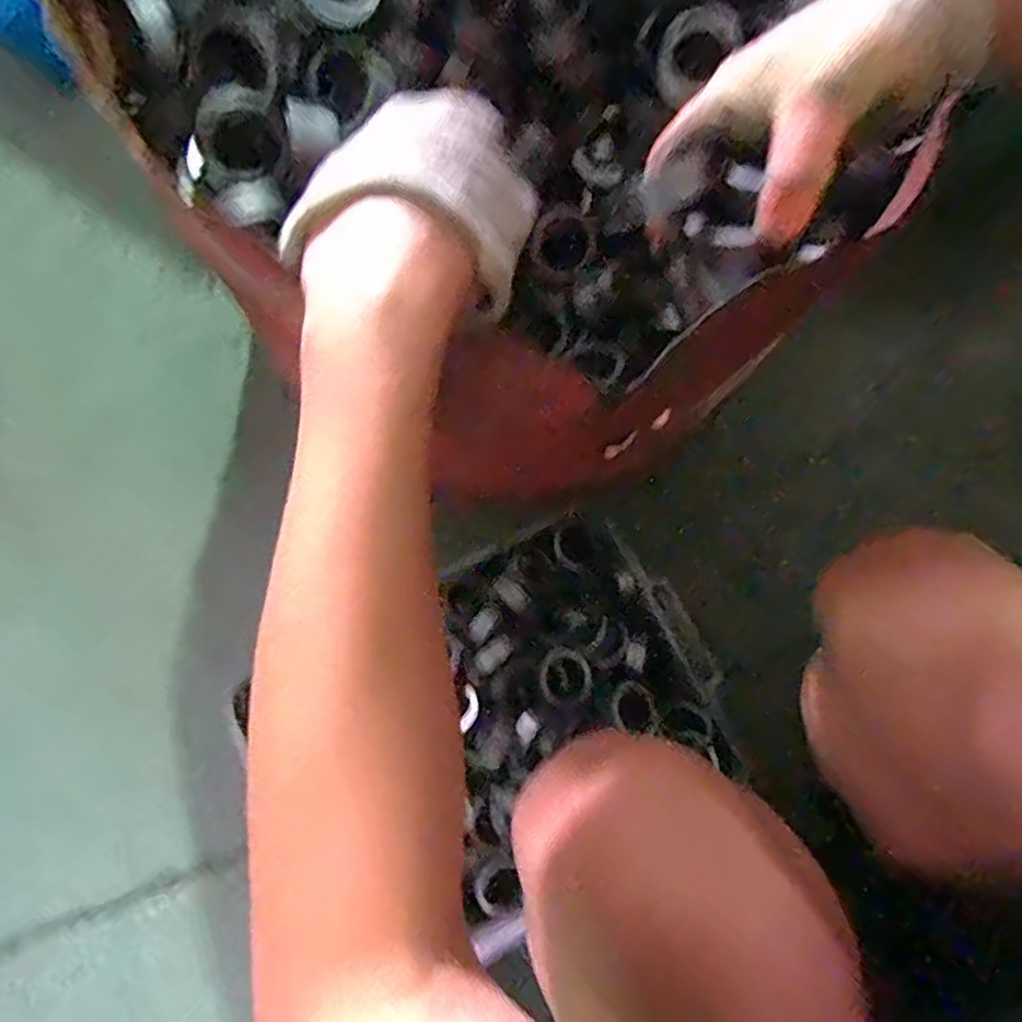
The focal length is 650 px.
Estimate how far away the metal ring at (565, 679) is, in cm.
61.4
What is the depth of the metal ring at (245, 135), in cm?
39.5
